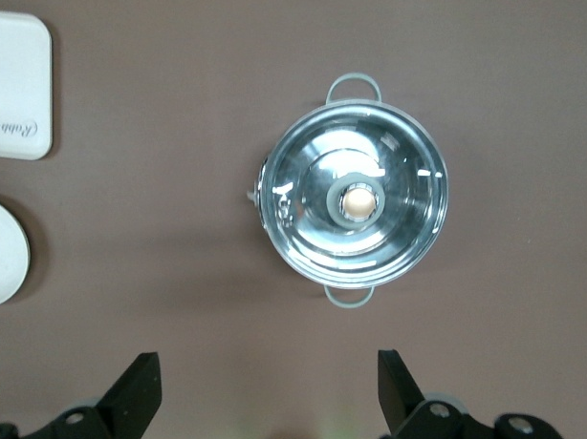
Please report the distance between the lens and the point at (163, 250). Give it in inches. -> 24.7in
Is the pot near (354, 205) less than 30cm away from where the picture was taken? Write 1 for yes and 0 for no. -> 0
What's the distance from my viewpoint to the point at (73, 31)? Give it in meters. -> 0.580m
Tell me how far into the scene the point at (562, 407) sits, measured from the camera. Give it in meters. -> 0.652m
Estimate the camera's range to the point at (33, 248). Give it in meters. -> 0.633m
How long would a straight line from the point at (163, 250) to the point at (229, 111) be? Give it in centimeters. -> 25.9cm
